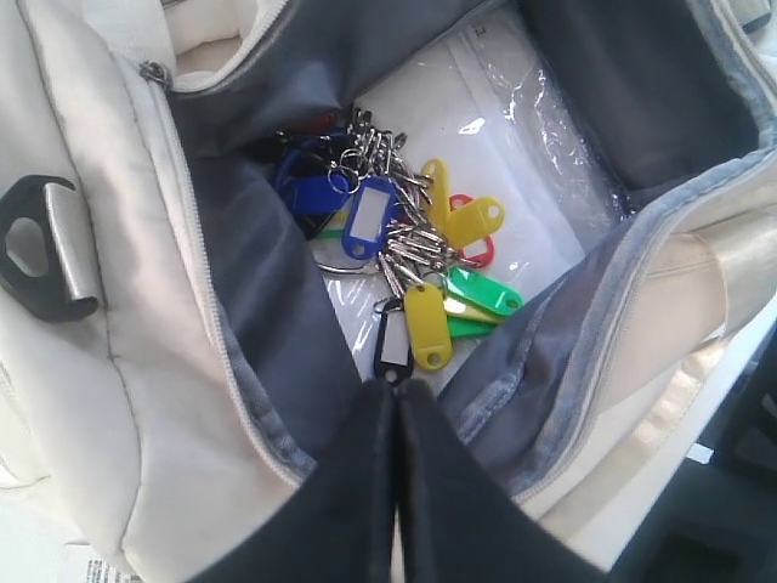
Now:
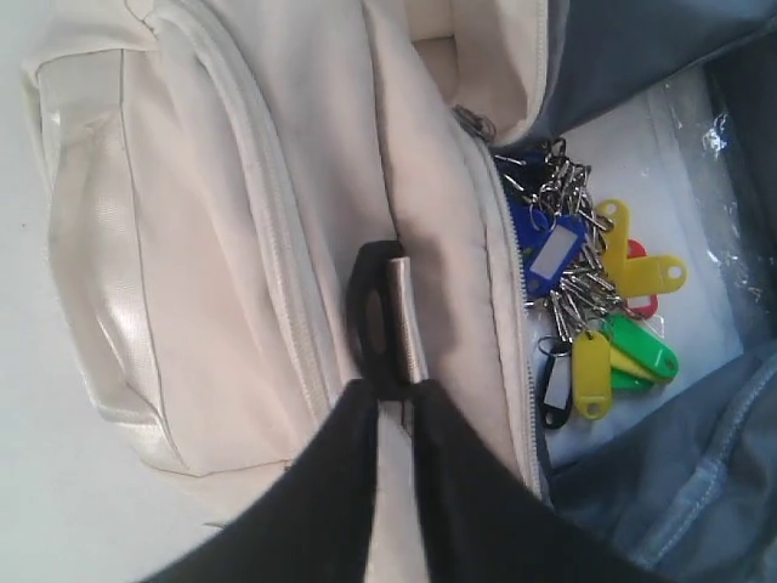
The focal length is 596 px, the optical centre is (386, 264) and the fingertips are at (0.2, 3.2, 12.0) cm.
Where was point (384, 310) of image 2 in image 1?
[45, 237]
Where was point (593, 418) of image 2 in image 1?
[435, 368]
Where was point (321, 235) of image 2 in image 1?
out of view
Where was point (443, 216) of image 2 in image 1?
[103, 148]
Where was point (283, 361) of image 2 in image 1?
out of view
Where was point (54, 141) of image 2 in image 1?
out of view
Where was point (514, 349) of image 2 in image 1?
[191, 259]
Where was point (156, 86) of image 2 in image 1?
out of view
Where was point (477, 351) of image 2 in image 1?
[154, 267]
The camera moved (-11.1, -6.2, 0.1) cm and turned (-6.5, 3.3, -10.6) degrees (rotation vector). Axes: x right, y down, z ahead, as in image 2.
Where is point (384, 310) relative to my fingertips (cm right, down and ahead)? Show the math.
Same point in image 1: (45, 237)
Lens distortion: small
Corrected for the turn = (45, 237) rotated by (6.5, -3.3, 10.6) degrees = (9, 97)
Shift in x = 9 − 384 = -375 px
Pixels from centre = 9 − 386 = -377 px
Depth = (focal length × move right − pixels from centre × move ahead) / shift = (596 × (-11.1) − (-377) × 0.1) / (-375) = (-6615.6 − (-37.7)) / (-375) = -6577.9 / (-375) = 17.5 cm
Right of the camera = (x − centre x) × depth / focal length = (384 − 386) × 17.5 / 596 = -0.1 cm
Down from the camera = (y − centre y) × depth / focal length = (310 − 264) × 17.5 / 596 = 1.4 cm
Offset = (right, down, depth) − fingertips = (-0.1, 1.4, 17.5) − (0.2, 3.2, 12.0) = (-0.3, -1.8, 5.5) cm
Between the fingers? no
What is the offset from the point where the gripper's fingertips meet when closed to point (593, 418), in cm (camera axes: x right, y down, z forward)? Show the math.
Same point in image 1: (435, 368)
Lens distortion: small
Corrected for the turn = (435, 368) rotated by (6.5, -3.3, 10.6) degrees = (387, 304)
Shift in x = 387 − 593 = -206 px
Pixels from centre = 387 − 386 = 1 px
Depth = (focal length × move right − pixels from centre × move ahead) / shift = (596 × (-11.1) − 1 × 0.1) / (-206) = (-6615.6 − 0.1) / (-206) = -6615.7 / (-206) = 32.1 cm
Right of the camera ≈ 11.0 cm
Down from the camera ≈ 8.2 cm
Offset = (right, down, depth) − fingertips = (11.0, 8.2, 32.1) − (0.2, 3.2, 12.0) = (10.8, 5.0, 20.1) cm
Between the fingers? no
